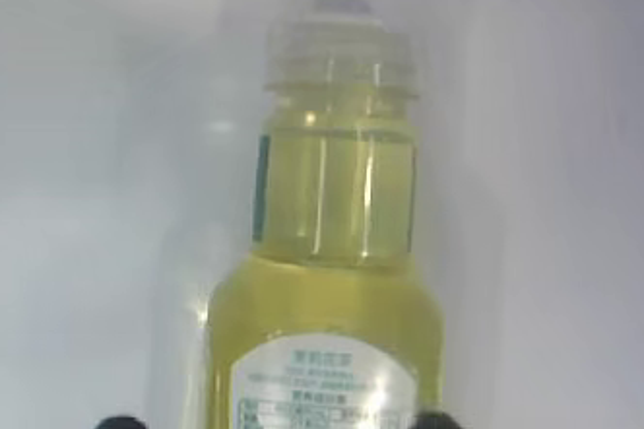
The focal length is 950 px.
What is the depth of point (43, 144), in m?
0.281
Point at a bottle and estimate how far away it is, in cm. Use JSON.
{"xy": [322, 321], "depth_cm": 22.1}
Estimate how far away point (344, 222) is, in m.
0.232
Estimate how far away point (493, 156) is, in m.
0.274
